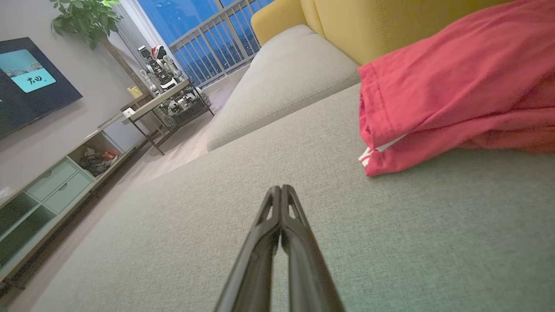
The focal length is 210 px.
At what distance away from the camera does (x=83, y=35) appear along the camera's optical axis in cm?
264.0

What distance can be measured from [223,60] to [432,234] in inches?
148.80

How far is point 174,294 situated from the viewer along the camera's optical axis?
8.83 inches

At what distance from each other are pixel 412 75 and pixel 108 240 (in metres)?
0.542

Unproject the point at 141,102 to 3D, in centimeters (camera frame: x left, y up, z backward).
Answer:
(173.0, 67.4, -270.3)

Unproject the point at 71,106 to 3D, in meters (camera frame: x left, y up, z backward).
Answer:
(2.248, 0.538, -2.265)

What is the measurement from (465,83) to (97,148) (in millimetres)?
2938

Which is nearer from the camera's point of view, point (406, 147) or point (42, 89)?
point (406, 147)

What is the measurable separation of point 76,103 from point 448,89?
10.691 ft

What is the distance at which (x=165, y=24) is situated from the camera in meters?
3.274

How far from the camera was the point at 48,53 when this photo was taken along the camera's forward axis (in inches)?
87.31

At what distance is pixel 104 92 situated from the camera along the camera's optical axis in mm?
2652

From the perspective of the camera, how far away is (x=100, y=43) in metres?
2.824

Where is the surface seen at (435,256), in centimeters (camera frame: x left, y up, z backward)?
(-11.0, -7.0, -14.5)

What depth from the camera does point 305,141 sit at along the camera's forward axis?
0.316 metres

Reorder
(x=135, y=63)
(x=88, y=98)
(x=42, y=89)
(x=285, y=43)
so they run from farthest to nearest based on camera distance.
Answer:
(x=135, y=63) > (x=88, y=98) > (x=42, y=89) > (x=285, y=43)

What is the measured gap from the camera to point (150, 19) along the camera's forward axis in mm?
3255

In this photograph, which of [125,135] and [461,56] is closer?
[461,56]

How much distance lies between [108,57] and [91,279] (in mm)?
3602

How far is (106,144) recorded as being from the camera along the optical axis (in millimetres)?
2200

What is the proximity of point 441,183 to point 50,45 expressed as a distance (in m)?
3.629

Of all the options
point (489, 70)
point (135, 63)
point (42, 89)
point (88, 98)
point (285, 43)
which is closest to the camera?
point (489, 70)

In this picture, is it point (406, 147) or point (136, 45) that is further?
point (136, 45)
